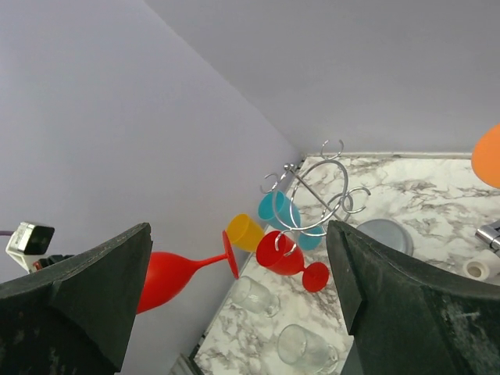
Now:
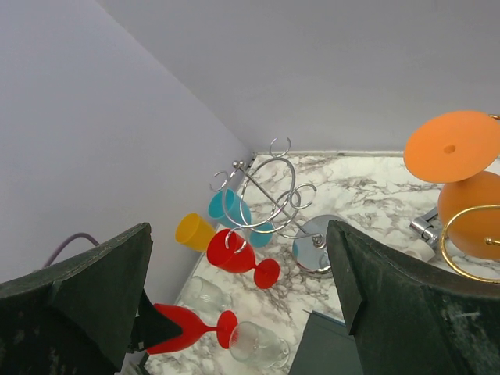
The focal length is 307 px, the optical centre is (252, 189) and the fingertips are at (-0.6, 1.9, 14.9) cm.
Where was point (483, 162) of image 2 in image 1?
out of view
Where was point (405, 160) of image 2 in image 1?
[472, 163]
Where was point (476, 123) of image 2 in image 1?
out of view
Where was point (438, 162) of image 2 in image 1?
out of view
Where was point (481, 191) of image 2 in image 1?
out of view
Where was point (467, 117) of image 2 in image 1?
out of view
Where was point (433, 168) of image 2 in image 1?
out of view
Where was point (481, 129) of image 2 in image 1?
out of view
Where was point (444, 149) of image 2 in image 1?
out of view
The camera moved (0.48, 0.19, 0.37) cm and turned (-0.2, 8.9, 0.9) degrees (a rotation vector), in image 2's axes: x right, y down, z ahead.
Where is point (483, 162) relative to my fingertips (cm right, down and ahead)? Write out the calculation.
In image 1: out of view, so can't triangulate
Depth ≈ 23.7 cm
Right of the camera ≈ 18.1 cm
Down from the camera ≈ -2.2 cm
Offset = (right, down, depth) - fingertips = (18.1, -2.2, 23.7) - (-0.6, 1.9, 14.9) = (18.7, -4.1, 8.8) cm
If I closed now, would that point be between the fingertips? no
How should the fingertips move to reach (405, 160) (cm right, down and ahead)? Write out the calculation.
In image 1: (472, 163)
Lens distortion: small
Corrected for the turn = (472, 163) rotated by (0.2, -8.9, -0.9) degrees = (406, 162)
Disparity in y = 162 - 160 = 2 px, too small to triangulate
Depth ≈ 28.4 cm
Right of the camera = (x - centre x) * depth / focal length = (405 - 252) * 28.4 / 307 = 14.2 cm
Down from the camera = (y - centre y) * depth / focal length = (160 - 189) * 28.4 / 307 = -2.7 cm
Offset = (right, down, depth) - fingertips = (14.2, -2.7, 28.4) - (-0.6, 1.9, 14.9) = (14.8, -4.6, 13.5) cm
If I closed now, would that point be between the fingertips? no
